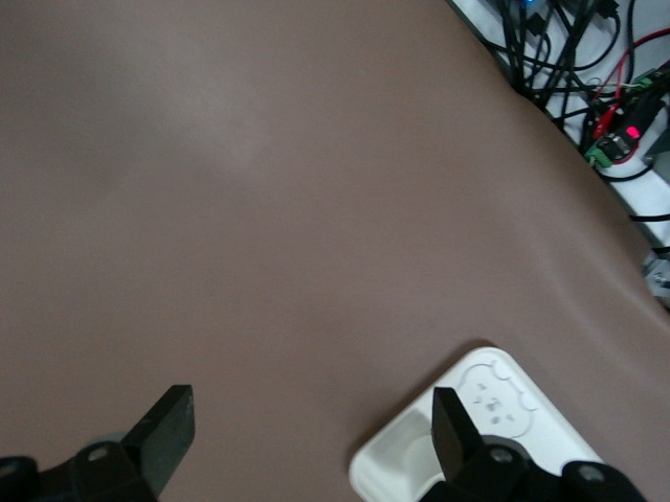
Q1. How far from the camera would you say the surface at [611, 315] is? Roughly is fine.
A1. 45 cm

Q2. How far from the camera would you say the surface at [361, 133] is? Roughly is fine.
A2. 42 cm

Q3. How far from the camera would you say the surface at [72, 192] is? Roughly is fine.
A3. 41 cm

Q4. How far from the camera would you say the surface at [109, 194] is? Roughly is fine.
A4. 41 cm

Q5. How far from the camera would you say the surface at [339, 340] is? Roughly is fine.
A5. 44 cm

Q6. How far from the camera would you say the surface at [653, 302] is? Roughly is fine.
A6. 45 cm

